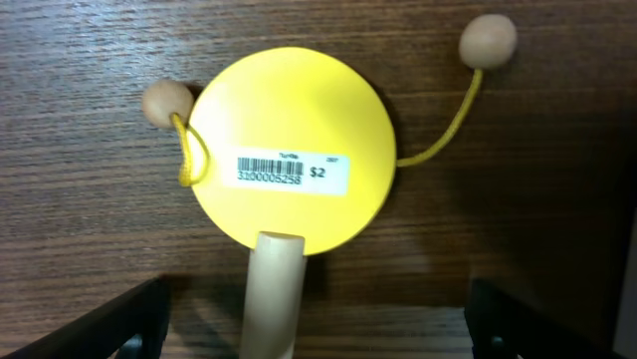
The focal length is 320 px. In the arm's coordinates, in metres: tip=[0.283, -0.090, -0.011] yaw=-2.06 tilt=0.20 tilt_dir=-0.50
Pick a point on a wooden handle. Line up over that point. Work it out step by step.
Wooden handle: pixel (277, 259)
Where the gripper would land: (316, 289)
Gap right in the image ≈ -0.009 m
Gap up in the image ≈ 0.018 m
Image right, in the arm's axes = (cos(yaw), sin(yaw)) = (cos(-2.06), sin(-2.06)) = (-0.470, -0.883)
Image up, in the arm's axes = (-sin(yaw), cos(yaw)) = (0.883, -0.470)
Move = gap right · image right + gap up · image up = -0.009 · (-0.470, -0.883) + 0.018 · (0.883, -0.470) = (0.020, -0.001) m
New position = tip + move = (0.283, -0.090) + (0.020, -0.001) = (0.303, -0.091) m
Length of the move = √(0.020² + (-0.001)²) = 0.02002 m
Lined up before moving (within 0.02 m)? 0.02002 ≥ 0.02, so no
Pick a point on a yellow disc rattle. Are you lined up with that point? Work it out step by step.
Yellow disc rattle: pixel (286, 130)
Where the gripper would land: (316, 289)
Gap right in the image ≈ -0.007 m
Gap up in the image ≈ 0.049 m
Image right, in the arm's axes = (cos(yaw), sin(yaw)) = (cos(-2.06), sin(-2.06)) = (-0.470, -0.883)
Image up, in the arm's axes = (-sin(yaw), cos(yaw)) = (0.883, -0.470)
Move = gap right · image right + gap up · image up = -0.007 · (-0.470, -0.883) + 0.049 · (0.883, -0.470) = (0.047, -0.017) m
New position = tip + move = (0.283, -0.090) + (0.047, -0.017) = (0.330, -0.107) m
Length of the move = √(0.047² + (-0.017)²) = 0.050 m
Lined up (within 0.02 m)? 0.050 ≥ 0.02, so no
